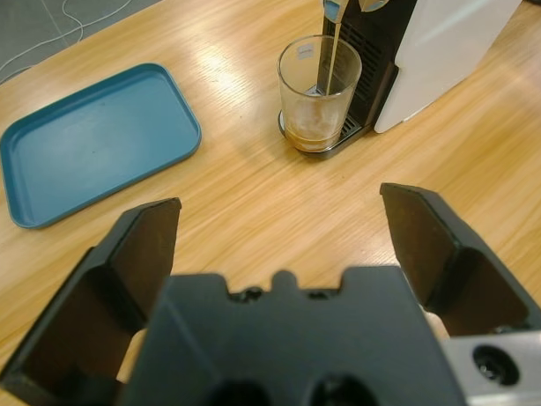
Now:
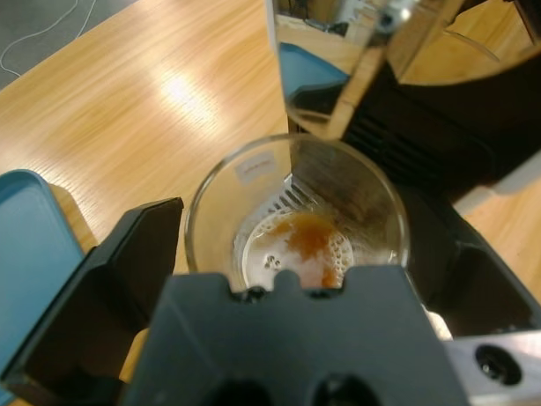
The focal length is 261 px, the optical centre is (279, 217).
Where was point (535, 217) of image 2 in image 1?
[457, 132]
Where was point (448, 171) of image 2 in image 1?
[380, 54]
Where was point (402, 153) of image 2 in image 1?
[365, 48]
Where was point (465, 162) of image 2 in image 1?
[384, 47]
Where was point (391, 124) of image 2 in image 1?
[361, 33]
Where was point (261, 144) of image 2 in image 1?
[309, 38]
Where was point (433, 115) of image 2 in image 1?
[373, 26]
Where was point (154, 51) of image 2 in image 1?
[238, 6]
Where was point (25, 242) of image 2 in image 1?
[155, 104]
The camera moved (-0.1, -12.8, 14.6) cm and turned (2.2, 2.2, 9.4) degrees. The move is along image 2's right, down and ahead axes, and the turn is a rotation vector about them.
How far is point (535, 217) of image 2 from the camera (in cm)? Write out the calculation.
Same point in image 1: (457, 132)
Lens distortion: small
Without the rotation = (457, 132) rotated by (-2.2, -2.2, -9.4) degrees = (426, 119)
Parallax in x = 426 − 535 = -109 px
Pixels from centre = 426 − 279 = 147 px
Depth = (focal length × move right − pixels from centre × move ahead) ÷ parallax = (261 × (-0.1) − 147 × 14.6) ÷ (-109) = (-26.1 − 2146.2) ÷ (-109) = -2172.3 ÷ (-109) = 19.9 cm
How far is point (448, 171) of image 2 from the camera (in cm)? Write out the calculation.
Same point in image 1: (380, 54)
Lens distortion: small
Without the rotation = (380, 54) rotated by (-2.2, -2.2, -9.4) degrees = (340, 57)
Parallax in y = 57 − 171 = -114 px
Pixels from centre = 57 − 217 = -160 px
Depth = (focal length × move down − pixels from centre × move ahead) ÷ parallax = (261 × (-12.8) − (-160) × 14.6) ÷ (-114) = (-3340.8 − (-2336)) ÷ (-114) = -1004.8 ÷ (-114) = 8.8 cm
